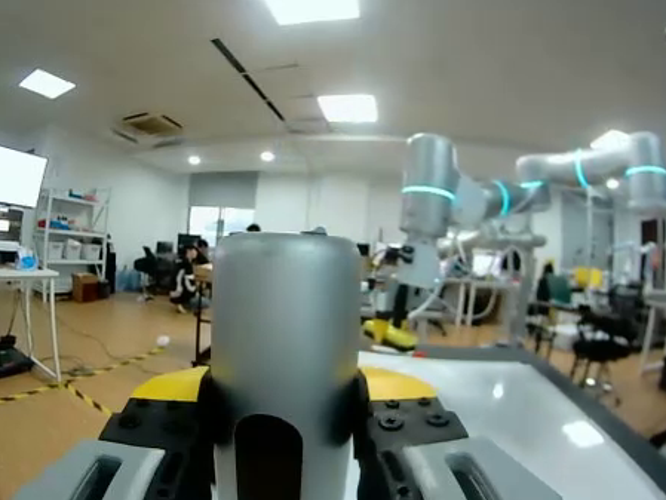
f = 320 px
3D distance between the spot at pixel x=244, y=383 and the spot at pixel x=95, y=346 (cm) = 292
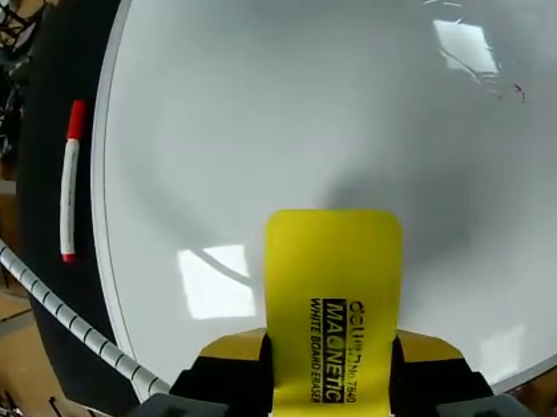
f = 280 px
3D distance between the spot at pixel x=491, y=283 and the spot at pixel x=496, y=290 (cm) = 1
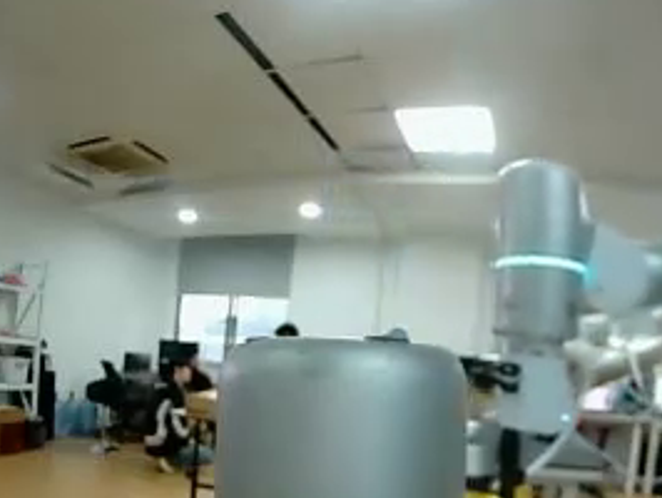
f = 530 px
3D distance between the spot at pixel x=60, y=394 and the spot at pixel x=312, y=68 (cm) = 400
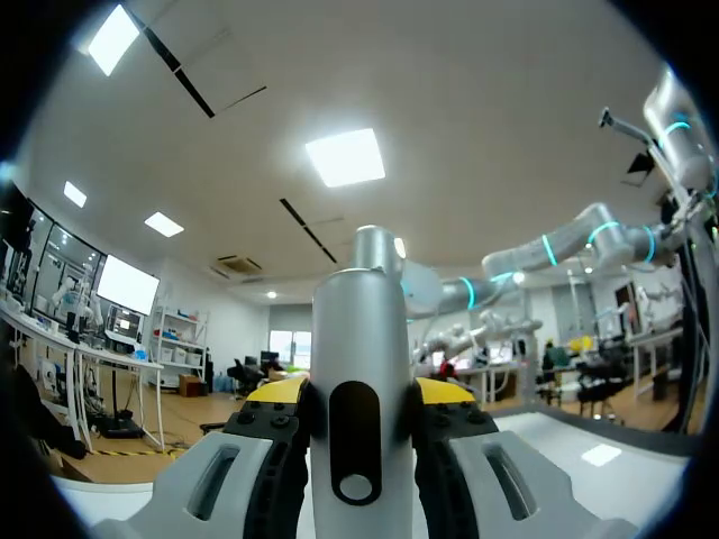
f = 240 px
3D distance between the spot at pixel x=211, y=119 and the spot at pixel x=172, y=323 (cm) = 390
